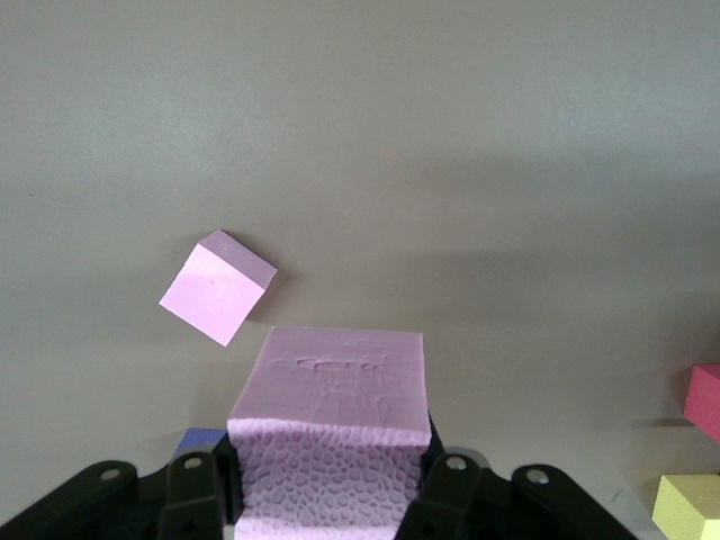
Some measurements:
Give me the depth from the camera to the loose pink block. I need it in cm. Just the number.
34
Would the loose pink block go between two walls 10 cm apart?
Yes.
